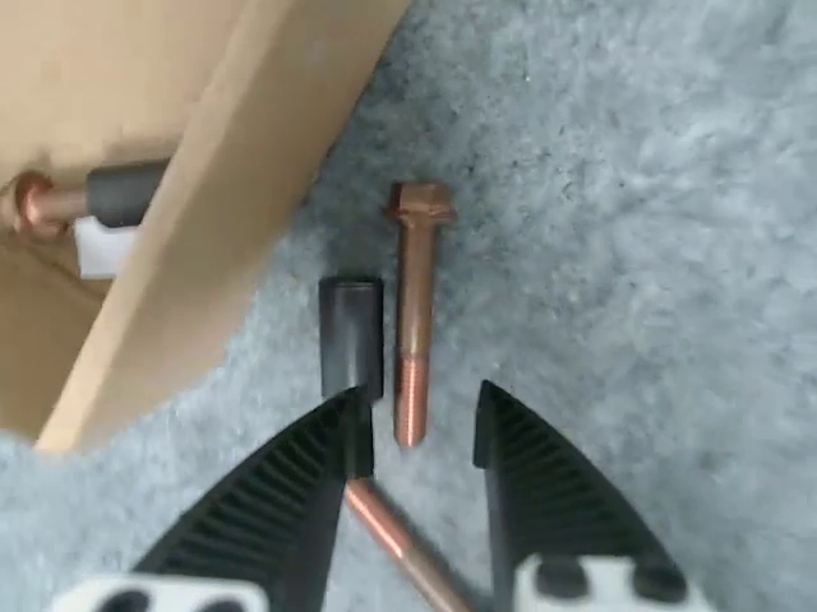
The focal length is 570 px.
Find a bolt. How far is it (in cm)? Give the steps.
Pixel: (411, 314)
Endpoints: (421, 182), (421, 437)
Span in pixels = 437 − 182 = 255 px
Actual span ≈ 7.3 cm
Distance from the camera = focal length × actual span / span in pixels = 570 × 7.3 / 255 = 16.3 cm
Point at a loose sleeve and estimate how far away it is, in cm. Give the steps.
Pixel: (351, 334)
Endpoints: (319, 338), (383, 338)
Span in pixels = 383 − 319 = 64 px
Actual span ≈ 1.7 cm
Distance from the camera = focal length × actual span / span in pixels = 570 × 1.7 / 64 = 15.1 cm
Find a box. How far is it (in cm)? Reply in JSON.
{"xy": [241, 190], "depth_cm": 11.7}
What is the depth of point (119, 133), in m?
0.168
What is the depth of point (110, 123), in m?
0.168
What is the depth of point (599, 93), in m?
0.149
